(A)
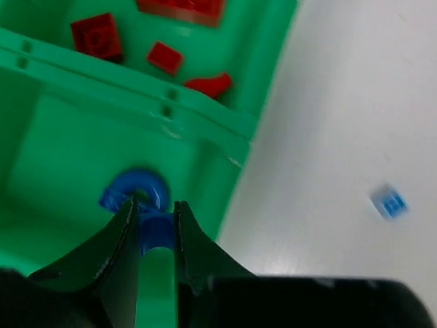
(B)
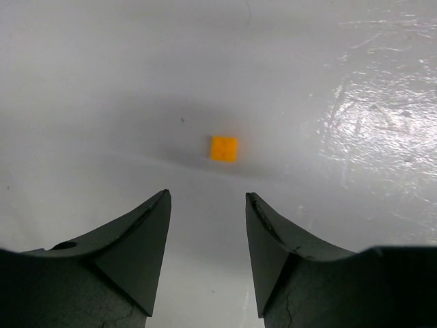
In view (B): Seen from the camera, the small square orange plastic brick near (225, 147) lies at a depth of 17.6 centimetres.
